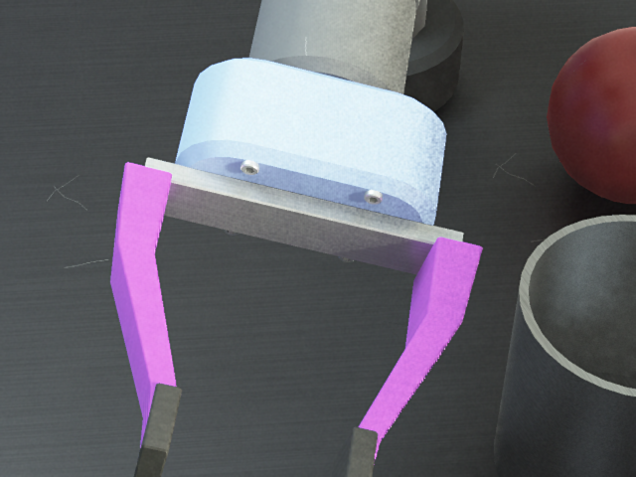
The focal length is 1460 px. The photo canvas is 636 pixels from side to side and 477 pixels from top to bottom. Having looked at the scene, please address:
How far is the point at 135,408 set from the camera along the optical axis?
21.06 inches

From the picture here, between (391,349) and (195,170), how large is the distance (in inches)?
7.32

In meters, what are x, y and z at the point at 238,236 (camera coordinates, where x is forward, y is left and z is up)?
(0.600, 0.033, 0.001)

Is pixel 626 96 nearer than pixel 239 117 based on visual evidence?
No

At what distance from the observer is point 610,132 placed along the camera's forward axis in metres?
0.57

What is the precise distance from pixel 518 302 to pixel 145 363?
0.15 m

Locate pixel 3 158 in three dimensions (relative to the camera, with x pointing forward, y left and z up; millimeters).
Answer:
(632, 136, 35)

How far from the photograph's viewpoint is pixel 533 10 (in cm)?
71.4

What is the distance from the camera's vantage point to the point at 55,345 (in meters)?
0.56

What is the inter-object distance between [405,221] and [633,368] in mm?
177

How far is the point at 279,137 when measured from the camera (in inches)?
15.25

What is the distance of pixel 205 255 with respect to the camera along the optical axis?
1.940 ft

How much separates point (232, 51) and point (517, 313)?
26.7 cm

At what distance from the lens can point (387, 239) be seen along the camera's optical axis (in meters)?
0.40

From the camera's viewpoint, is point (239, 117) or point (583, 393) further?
point (583, 393)

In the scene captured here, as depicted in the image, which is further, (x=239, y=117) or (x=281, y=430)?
(x=281, y=430)

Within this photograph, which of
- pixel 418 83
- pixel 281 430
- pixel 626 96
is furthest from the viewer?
pixel 418 83

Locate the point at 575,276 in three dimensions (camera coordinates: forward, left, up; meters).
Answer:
(0.504, -0.089, -0.013)

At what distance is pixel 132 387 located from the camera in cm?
54.2

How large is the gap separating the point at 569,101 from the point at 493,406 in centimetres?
13.2

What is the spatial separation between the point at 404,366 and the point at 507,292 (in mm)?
212

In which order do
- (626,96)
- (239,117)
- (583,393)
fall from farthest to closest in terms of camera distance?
(626,96) > (583,393) > (239,117)

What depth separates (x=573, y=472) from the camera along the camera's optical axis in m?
0.47
